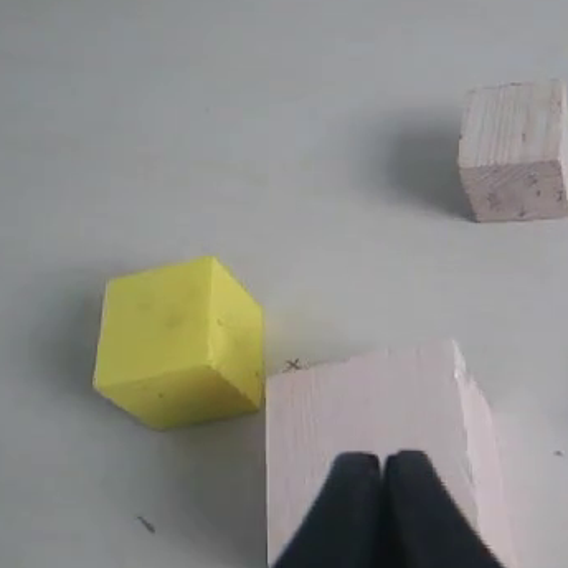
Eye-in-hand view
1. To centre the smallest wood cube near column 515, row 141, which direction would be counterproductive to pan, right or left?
left
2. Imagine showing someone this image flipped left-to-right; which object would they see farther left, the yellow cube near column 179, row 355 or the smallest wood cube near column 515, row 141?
the smallest wood cube
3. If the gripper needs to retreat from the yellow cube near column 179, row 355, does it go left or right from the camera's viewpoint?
right
